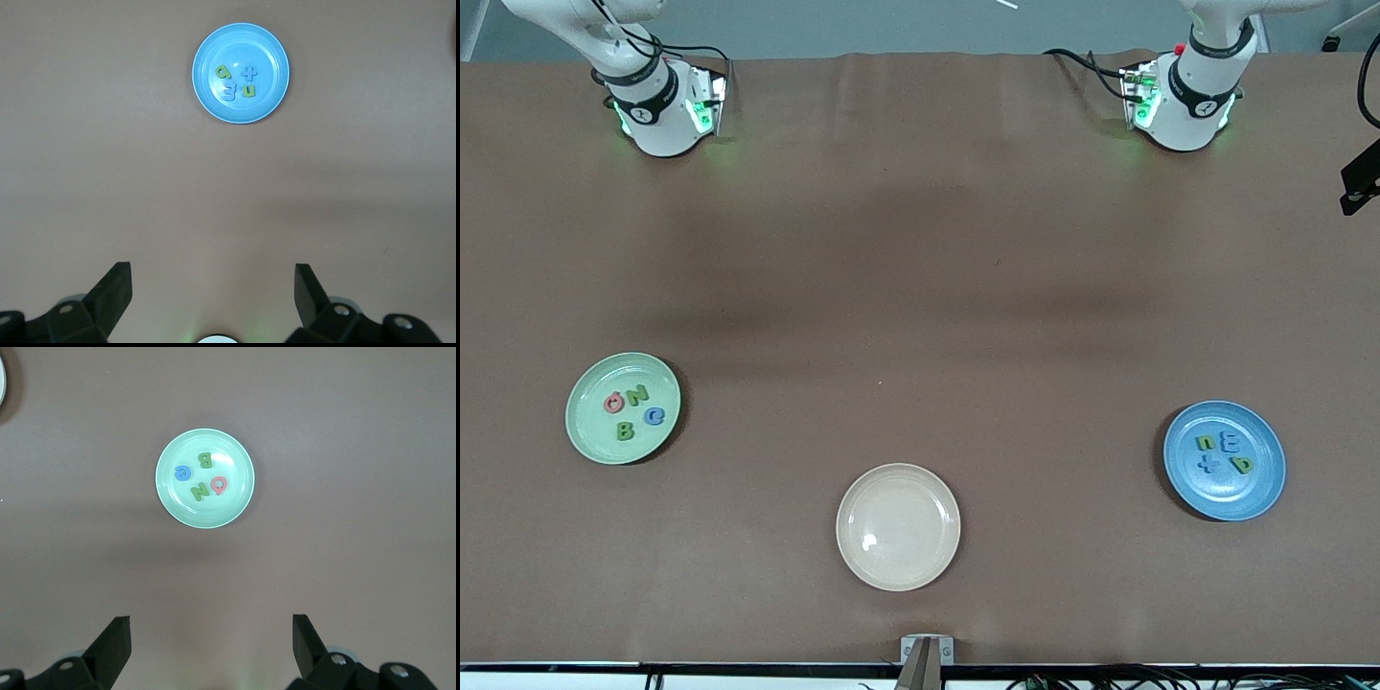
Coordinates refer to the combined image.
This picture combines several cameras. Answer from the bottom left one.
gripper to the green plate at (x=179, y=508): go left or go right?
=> Left.
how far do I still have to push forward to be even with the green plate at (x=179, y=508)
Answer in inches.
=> 17 in.
